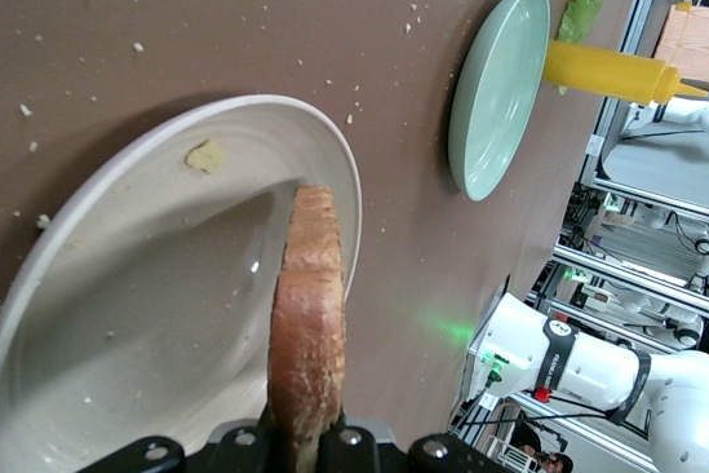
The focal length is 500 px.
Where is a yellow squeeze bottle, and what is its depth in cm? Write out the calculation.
Position in the image: (590, 69)
Opposite edges: (622, 98), (630, 54)
Span in pixels = √((630 − 622)² + (98 − 54)²) = 45 px
Physical span ≈ 4.6 cm
Distance from the camera = focal length × physical span / span in pixels = 500 × 4.6 / 45 = 51.1 cm
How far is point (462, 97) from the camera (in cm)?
39.5
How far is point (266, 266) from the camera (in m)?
0.258
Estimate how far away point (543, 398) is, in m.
0.885
